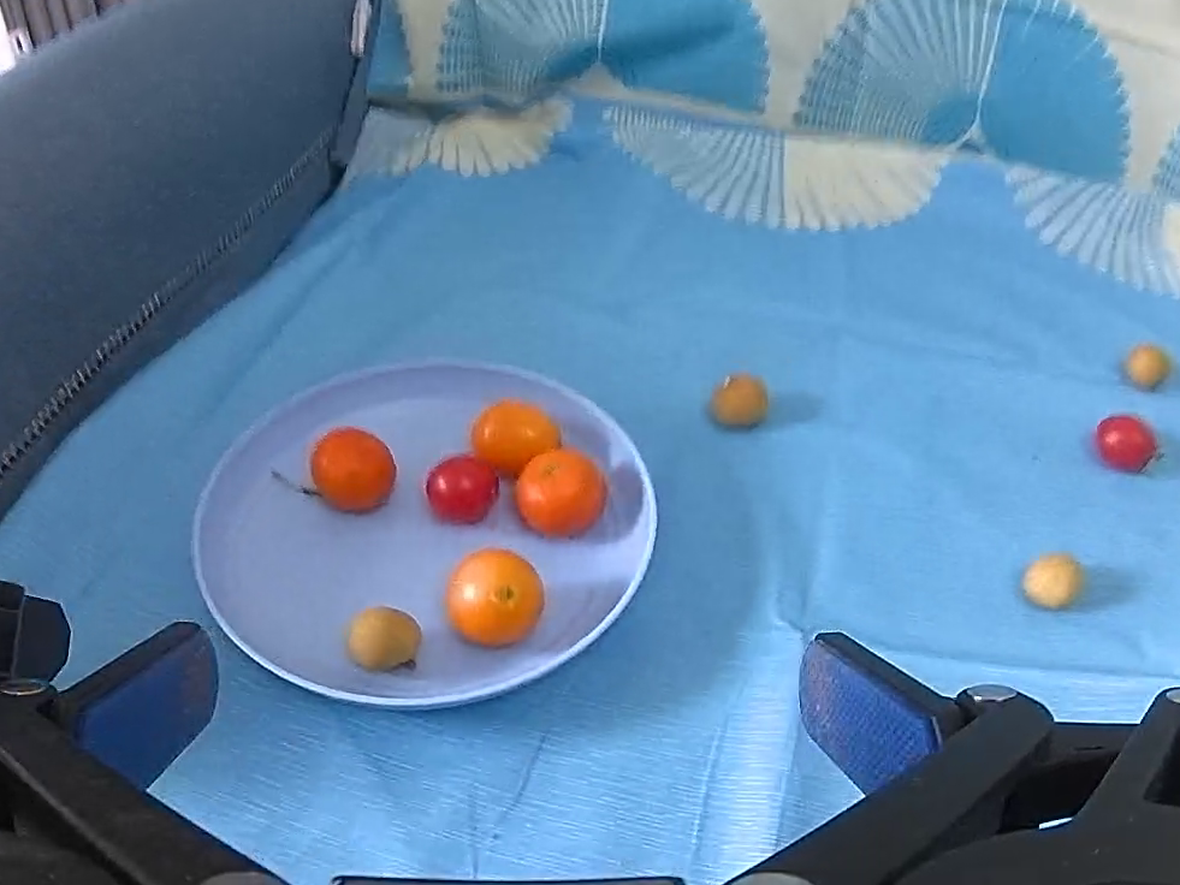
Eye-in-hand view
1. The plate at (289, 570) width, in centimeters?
19.0 cm
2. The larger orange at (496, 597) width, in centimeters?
3.6 cm
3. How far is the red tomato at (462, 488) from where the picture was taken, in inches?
14.8 in
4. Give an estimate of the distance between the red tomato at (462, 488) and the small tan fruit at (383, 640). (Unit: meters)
0.080 m
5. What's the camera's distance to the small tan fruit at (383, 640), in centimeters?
32.3 cm
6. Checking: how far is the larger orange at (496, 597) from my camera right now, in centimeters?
32.4 cm
